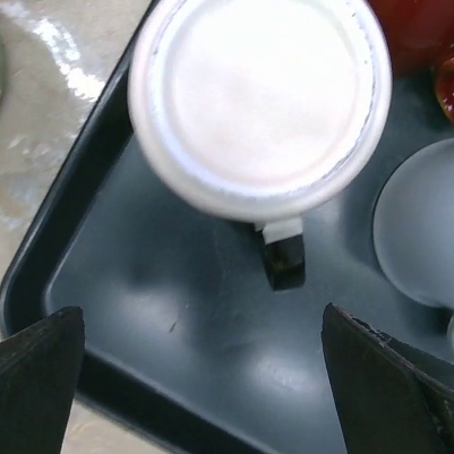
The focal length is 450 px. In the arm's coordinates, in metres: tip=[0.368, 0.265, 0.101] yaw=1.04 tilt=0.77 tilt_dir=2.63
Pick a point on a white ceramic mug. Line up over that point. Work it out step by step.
White ceramic mug: at (259, 92)
Spot straight below the gripper: (206, 278)
Offset right in the image ≈ 0.017 m
Offset up in the image ≈ 0.072 m
Image right, in the arm's axes = (cos(yaw), sin(yaw)) = (cos(1.04), sin(1.04)) = (0.506, 0.862)
Image up, in the arm's axes = (-sin(yaw), cos(yaw)) = (-0.862, 0.506)
Move = offset right × image right + offset up × image up = 0.017 × (0.506, 0.862) + 0.072 × (-0.862, 0.506) = (-0.053, 0.051) m
Target = tip + move = (0.368, 0.265) + (-0.053, 0.051) = (0.315, 0.316) m
Length of the move = √((-0.053)² + 0.051²) = 0.074 m
Lined up already (within 0.02 m)? 0.074 ≥ 0.02, so no
